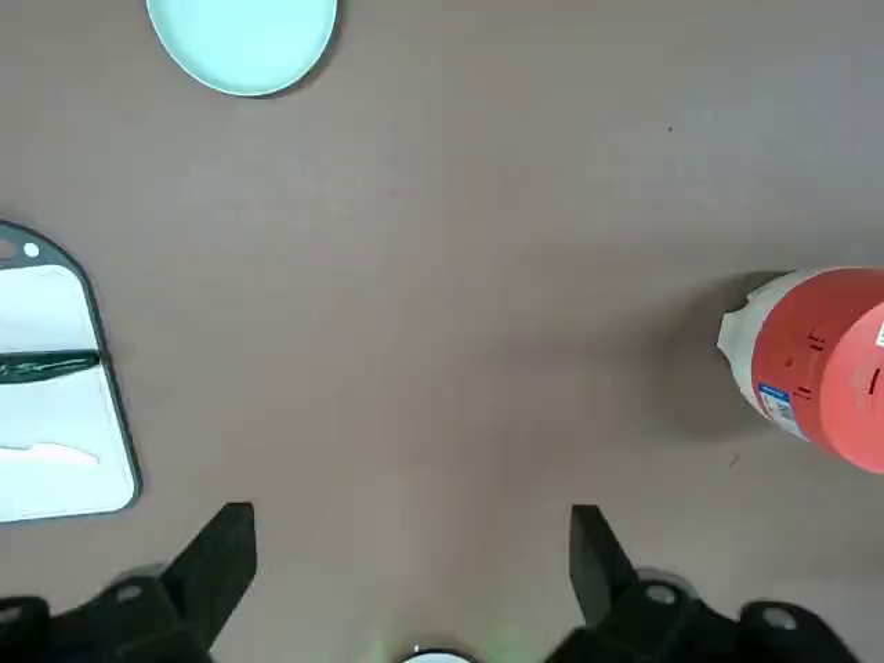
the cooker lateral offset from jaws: right: 32.0 cm
